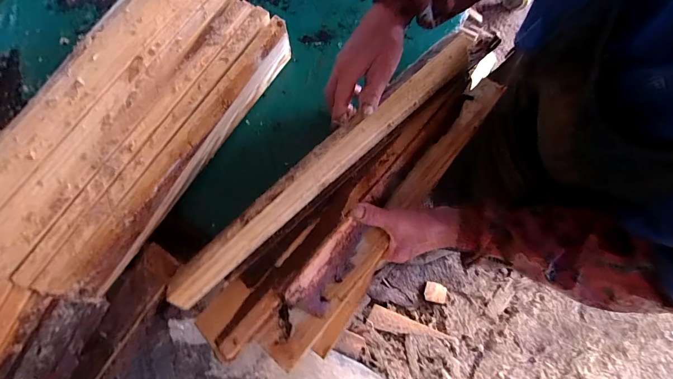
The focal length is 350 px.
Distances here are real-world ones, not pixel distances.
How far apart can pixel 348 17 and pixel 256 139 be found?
9.60 inches

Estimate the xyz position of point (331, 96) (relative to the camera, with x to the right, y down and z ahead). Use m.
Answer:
(-0.006, -0.120, 0.455)

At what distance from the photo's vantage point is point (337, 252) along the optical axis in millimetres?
425

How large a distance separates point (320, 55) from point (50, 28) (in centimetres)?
43.1

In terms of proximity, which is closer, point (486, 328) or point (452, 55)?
point (452, 55)

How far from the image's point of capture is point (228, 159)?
0.521 metres

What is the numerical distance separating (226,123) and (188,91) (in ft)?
0.204

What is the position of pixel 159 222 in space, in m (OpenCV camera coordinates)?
(-0.237, 0.044, 0.471)

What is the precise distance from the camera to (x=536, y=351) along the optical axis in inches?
49.48

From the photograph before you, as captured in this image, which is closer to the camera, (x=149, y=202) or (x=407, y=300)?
(x=149, y=202)

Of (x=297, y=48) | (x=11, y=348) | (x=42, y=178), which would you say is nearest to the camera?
(x=11, y=348)

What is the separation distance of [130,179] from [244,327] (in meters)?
0.223

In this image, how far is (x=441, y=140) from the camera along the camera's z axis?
47.2 cm

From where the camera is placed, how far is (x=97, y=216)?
0.408m

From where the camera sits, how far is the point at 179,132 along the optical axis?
1.439 feet

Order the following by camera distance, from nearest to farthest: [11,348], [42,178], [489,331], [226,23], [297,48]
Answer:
1. [11,348]
2. [42,178]
3. [226,23]
4. [297,48]
5. [489,331]

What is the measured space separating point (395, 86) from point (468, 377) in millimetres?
1181

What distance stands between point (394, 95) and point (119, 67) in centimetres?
35.6

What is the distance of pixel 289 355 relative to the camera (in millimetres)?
420

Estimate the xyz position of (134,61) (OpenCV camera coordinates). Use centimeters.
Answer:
(-26.2, -16.7, 45.8)

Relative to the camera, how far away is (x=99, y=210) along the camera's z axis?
0.408m

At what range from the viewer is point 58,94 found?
44.2cm

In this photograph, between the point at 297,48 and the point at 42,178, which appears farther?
the point at 297,48
